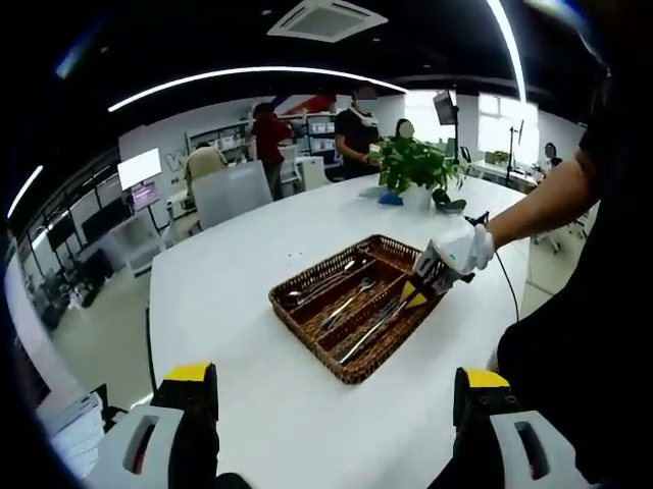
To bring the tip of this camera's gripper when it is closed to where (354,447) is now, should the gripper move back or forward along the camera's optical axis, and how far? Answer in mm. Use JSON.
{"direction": "forward", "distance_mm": 89}

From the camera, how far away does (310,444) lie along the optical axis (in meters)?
0.220

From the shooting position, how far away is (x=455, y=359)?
31.3cm

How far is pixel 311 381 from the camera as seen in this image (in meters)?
0.309

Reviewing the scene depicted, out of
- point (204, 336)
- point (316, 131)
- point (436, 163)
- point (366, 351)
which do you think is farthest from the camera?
point (316, 131)

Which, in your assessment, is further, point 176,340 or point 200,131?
point 200,131

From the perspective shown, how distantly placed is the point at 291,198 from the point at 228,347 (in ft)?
3.145

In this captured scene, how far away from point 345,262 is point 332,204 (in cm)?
52.5

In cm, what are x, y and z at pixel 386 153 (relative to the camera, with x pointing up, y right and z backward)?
(45.1, 19.1, -77.9)

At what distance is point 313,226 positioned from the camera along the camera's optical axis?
0.797 m

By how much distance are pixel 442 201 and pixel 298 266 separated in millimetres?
694

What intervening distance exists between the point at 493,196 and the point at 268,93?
5088 mm

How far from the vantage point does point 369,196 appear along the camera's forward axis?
107.5cm

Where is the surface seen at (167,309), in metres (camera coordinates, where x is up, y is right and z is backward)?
(-0.128, -0.485, -0.458)

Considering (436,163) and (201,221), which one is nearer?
(436,163)

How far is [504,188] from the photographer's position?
1.306 m

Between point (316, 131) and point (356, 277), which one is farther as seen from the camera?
point (316, 131)

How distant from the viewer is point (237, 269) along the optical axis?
23.48 inches

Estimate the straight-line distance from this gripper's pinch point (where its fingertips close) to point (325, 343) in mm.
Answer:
232

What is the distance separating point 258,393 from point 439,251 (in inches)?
13.89

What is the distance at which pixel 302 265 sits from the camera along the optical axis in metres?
0.588

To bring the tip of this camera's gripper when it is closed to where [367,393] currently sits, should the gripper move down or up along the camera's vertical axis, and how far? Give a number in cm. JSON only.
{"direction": "down", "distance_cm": 14.8}

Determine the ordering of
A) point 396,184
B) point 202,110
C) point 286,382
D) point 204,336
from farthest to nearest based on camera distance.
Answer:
point 202,110 → point 396,184 → point 204,336 → point 286,382

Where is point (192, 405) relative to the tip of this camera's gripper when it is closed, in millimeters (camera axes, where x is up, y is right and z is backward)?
(-13, -63, 61)

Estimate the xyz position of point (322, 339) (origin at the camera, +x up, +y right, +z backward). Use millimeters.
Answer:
(-122, -26, -331)

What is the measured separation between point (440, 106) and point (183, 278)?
2.530m

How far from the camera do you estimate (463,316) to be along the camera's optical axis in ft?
1.278
